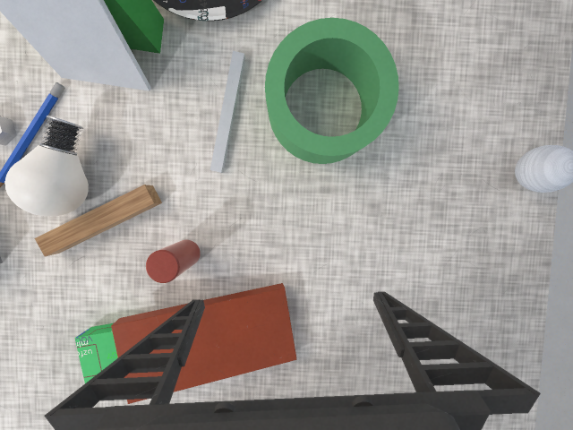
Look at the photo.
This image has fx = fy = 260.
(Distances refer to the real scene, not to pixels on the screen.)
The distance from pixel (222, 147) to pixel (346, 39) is 14 centimeters.
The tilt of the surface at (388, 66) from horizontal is 0 deg.
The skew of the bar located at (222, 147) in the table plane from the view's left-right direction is 78 deg.
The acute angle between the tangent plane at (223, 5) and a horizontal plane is 12 deg.
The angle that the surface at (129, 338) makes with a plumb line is 82 deg.
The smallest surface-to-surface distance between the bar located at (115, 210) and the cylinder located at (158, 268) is 4 centimeters.
